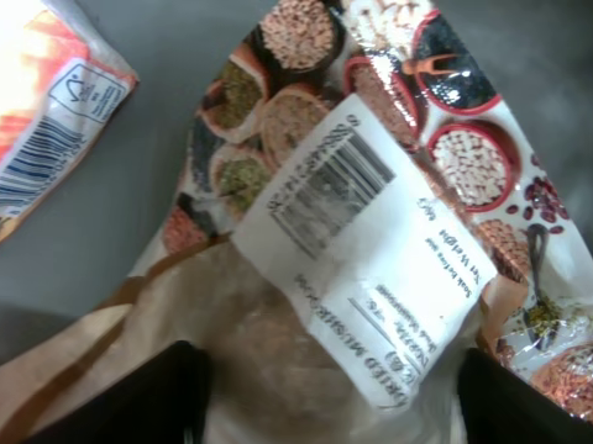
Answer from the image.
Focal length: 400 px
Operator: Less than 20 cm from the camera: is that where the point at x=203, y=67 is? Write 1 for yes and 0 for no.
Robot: 1
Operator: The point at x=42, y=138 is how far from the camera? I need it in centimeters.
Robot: 9.7 cm
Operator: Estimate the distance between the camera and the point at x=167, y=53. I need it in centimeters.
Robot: 10.5 cm
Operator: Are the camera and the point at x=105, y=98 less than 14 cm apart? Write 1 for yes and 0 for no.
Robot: 1
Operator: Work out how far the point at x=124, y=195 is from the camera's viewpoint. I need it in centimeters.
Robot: 11.1 cm
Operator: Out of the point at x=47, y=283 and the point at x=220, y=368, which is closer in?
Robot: the point at x=220, y=368
